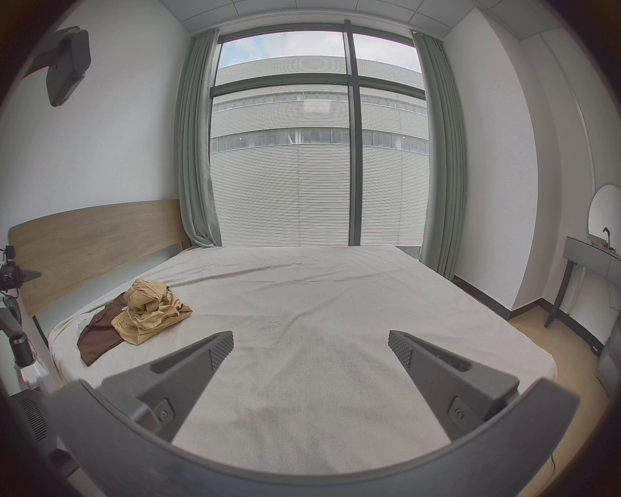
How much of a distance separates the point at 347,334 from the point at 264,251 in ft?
3.295

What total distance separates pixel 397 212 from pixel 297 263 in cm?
106.1

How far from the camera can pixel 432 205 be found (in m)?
1.293

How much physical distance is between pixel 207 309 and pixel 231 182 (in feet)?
4.074

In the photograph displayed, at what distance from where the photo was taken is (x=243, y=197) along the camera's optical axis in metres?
1.456

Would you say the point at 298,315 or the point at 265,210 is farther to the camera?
the point at 265,210

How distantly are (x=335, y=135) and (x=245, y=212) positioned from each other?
1.112 meters

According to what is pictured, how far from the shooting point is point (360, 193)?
138.2 cm

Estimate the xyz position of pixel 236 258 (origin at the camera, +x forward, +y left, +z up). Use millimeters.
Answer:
(1162, 540, -68)

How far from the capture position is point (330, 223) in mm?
1565

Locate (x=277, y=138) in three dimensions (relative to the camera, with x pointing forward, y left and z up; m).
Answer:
(1.336, 0.295, 0.997)

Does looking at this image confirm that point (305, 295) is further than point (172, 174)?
No

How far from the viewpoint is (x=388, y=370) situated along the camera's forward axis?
32.3 centimetres

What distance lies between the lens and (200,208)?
1336mm

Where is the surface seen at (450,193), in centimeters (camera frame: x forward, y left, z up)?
(122.5, -130.1, 51.6)

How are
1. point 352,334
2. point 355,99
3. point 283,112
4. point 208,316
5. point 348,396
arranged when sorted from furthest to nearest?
point 283,112
point 355,99
point 208,316
point 352,334
point 348,396

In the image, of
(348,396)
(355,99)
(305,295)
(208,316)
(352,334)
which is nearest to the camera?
(348,396)

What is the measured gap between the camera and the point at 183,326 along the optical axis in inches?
18.29

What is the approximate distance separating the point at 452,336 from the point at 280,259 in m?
1.007

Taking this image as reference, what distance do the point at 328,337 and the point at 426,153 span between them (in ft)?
5.845

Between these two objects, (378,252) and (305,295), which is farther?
(378,252)

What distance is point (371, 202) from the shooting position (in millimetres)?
1417

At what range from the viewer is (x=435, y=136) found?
1.122 m
